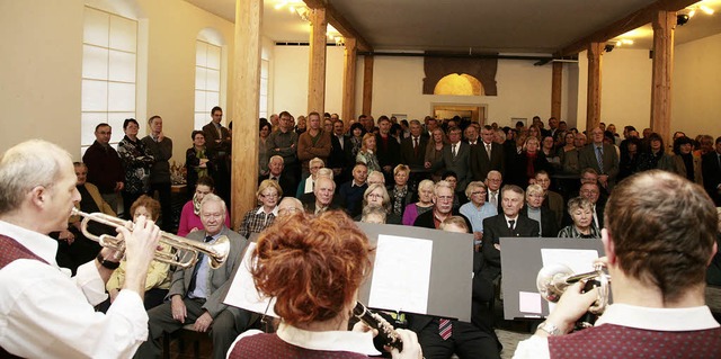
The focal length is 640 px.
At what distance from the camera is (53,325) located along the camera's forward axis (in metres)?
1.67

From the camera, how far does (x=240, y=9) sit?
17.7 ft

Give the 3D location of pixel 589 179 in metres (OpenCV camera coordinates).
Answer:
(2.43, 0.00, 6.79)

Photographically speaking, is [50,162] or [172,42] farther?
[172,42]

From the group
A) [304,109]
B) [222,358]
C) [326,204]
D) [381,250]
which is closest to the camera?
[381,250]

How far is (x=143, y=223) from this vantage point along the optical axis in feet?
6.56

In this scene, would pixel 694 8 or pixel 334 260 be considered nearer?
pixel 334 260

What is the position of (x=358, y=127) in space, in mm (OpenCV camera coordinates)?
(-27, -826, 10211)

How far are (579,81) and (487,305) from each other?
41.6 ft

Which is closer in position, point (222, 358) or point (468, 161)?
point (222, 358)

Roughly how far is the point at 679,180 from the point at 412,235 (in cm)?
198

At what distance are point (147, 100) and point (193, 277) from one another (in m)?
5.43

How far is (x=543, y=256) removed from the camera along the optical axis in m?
3.35

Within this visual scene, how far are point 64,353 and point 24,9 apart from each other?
5.39 meters

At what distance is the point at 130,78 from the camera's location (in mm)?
8828

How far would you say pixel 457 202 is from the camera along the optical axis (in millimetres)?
6301

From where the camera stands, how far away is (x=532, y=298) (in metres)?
3.21

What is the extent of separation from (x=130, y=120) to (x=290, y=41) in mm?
9088

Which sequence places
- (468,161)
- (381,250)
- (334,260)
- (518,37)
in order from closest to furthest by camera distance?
(334,260) → (381,250) → (468,161) → (518,37)

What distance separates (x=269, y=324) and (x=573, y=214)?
10.5 ft

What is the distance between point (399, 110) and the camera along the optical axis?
1669 cm

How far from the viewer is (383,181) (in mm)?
6324

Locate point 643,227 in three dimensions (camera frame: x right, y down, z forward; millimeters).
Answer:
(549, 94, 1241)
